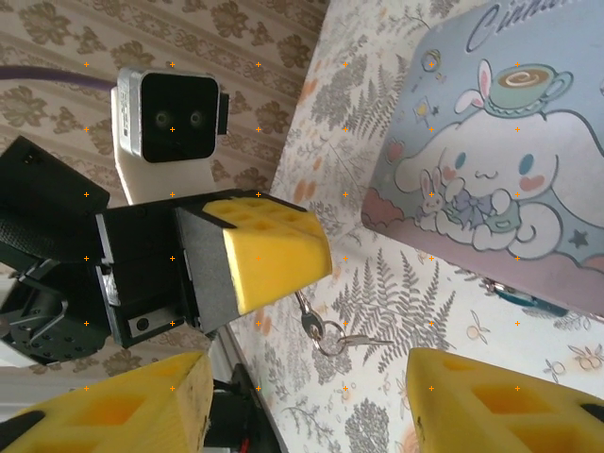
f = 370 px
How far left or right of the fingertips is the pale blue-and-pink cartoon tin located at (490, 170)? 3.1 in to the right
